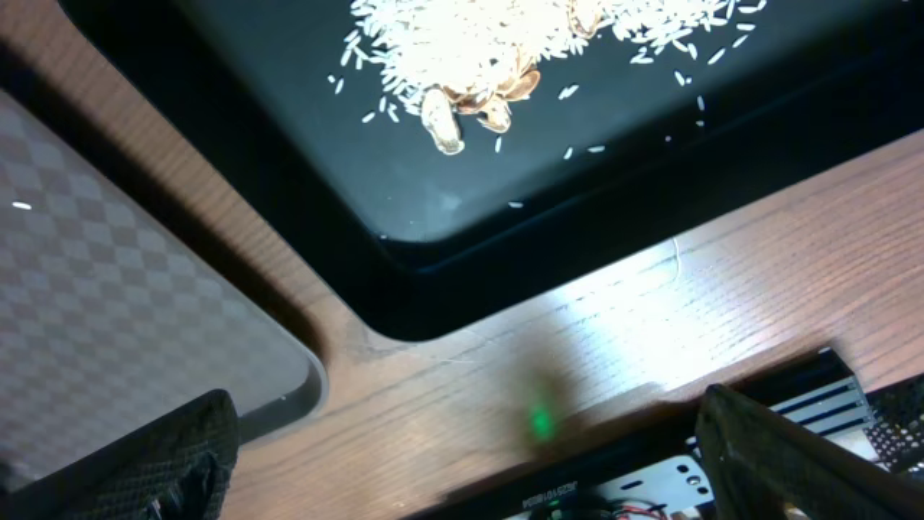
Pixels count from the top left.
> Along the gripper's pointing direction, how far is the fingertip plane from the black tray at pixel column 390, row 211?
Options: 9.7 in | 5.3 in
5.3 in
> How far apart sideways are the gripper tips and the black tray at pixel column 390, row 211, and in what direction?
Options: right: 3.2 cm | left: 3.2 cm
left: 3.2 cm
